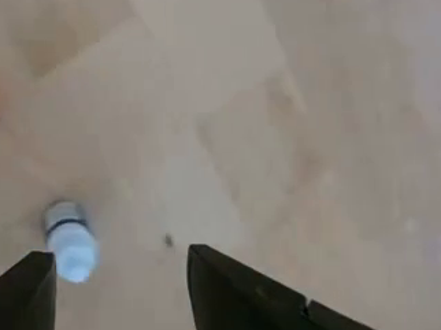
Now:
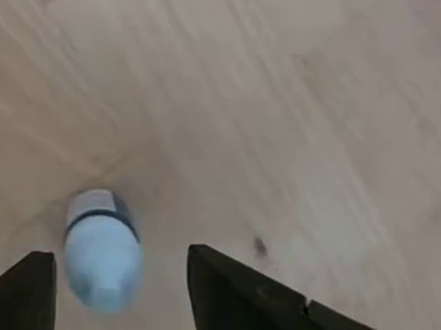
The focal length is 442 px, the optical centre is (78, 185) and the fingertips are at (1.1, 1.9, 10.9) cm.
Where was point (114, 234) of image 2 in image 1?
[80, 236]
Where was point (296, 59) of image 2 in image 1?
[194, 125]
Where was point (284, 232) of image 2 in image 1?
[184, 231]
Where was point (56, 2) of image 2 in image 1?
[45, 77]
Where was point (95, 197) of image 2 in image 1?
[65, 208]
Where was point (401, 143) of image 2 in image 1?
[257, 177]
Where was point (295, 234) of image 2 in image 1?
[191, 233]
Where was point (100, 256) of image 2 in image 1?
[73, 252]
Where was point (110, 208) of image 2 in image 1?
[76, 217]
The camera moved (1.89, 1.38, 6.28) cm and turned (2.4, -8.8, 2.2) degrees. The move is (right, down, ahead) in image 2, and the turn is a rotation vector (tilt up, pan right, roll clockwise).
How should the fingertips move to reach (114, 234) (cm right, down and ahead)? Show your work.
Match in image 1: (80, 236)
Lens distortion: small
With the camera's turn undone = (80, 236) rotated by (-2.4, 8.8, -2.2) degrees = (151, 254)
Shift in x = 151 − 114 = 37 px
Pixels from centre = 151 − 78 = 73 px
Depth = (focal length × move right − pixels from centre × move ahead) ÷ shift = (442 × 1.89 − 73 × 6.28) ÷ 37 = (835.38 − 458.44) ÷ 37 = 376.94 ÷ 37 = 10.2 cm
Right of the camera = (x − centre x) × depth ÷ focal length = (114 − 78) × 10.2 ÷ 442 = 0.8 cm
Down from the camera = (y − centre y) × depth ÷ focal length = (234 − 185) × 10.2 ÷ 442 = 1.1 cm
Offset = (right, down, depth) − fingertips = (0.8, 1.1, 10.2) − (1.1, 1.9, 10.9) = (-0.3, -0.8, -0.7) cm
Is that point where the fingertips would close? yes
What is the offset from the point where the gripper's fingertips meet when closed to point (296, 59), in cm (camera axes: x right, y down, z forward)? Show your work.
Match in image 1: (194, 125)
Lens distortion: small
With the camera's turn undone = (194, 125) rotated by (-2.4, 8.8, -2.2) degrees = (267, 135)
Shift in y = 135 − 59 = 76 px
Pixels from centre = 135 − 185 = -50 px
Depth = (focal length × move down − pixels from centre × move ahead) ÷ shift = (442 × 1.38 − (-50) × 6.28) ÷ 76 = (609.96 − (-314)) ÷ 76 = 923.96 ÷ 76 = 12.2 cm
Right of the camera = (x − centre x) × depth ÷ focal length = (296 − 78) × 12.2 ÷ 442 = 6.0 cm
Down from the camera = (y − centre y) × depth ÷ focal length = (59 − 185) × 12.2 ÷ 442 = -3.5 cm
Offset = (right, down, depth) − fingertips = (6.0, -3.5, 12.2) − (1.1, 1.9, 10.9) = (4.9, -5.4, 1.3) cm
Is that point where the fingertips would close? no
